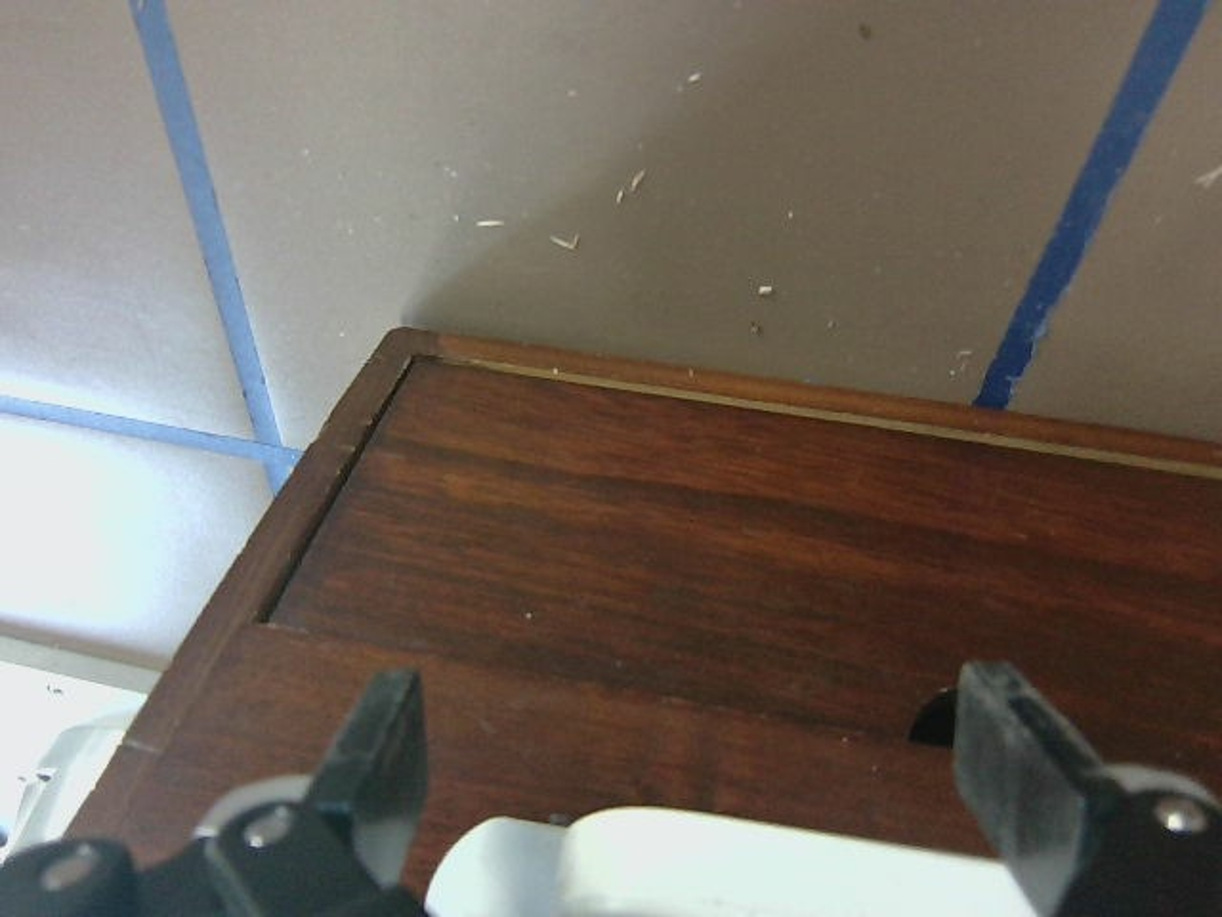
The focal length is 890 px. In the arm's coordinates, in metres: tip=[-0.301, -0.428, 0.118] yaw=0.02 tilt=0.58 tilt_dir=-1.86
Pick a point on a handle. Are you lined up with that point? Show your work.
Handle: pixel (724, 858)
Where the gripper would land: (757, 291)
Gap right in the picture ≈ 0.010 m (measured in the arm's xy plane; from this camera angle, the point appears left of the landing spot)
Gap up in the picture ≈ -0.008 m
Picture right, in the arm's axes = (cos(yaw), sin(yaw)) = (cos(0.02), sin(0.02)) = (1.000, 0.020)
Picture up, in the arm's axes = (-sin(yaw), cos(yaw)) = (-0.020, 1.000)
Move = gap right · picture right + gap up · picture up = 0.010 · (1.000, 0.020) + (-0.008) · (-0.020, 1.000) = (0.010, -0.008) m
Goal = tip + move = (-0.301, -0.428) + (0.010, -0.008) = (-0.291, -0.436) m
Distance to move = √(0.010² + (-0.008)²) = 0.013 m
Lined up (within 0.02 m)? 0.013 < 0.02, so yes
